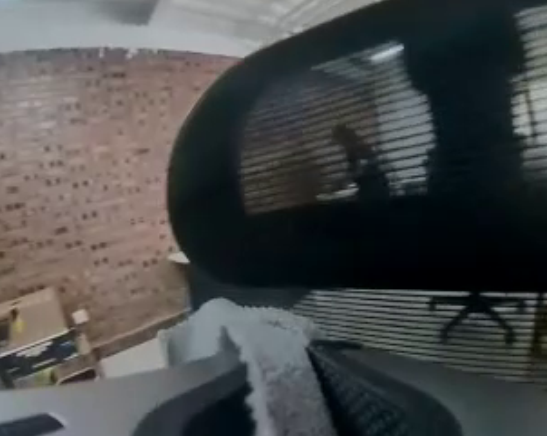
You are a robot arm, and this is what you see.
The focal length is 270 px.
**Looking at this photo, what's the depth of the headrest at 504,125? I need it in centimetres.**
It's about 8 cm away.

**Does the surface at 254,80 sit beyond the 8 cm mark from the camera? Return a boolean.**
True

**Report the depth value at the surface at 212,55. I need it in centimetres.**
I'd say 256 cm.

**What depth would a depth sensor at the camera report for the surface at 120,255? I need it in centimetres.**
Roughly 213 cm from the viewpoint.

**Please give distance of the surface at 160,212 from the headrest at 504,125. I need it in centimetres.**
Just about 248 cm.

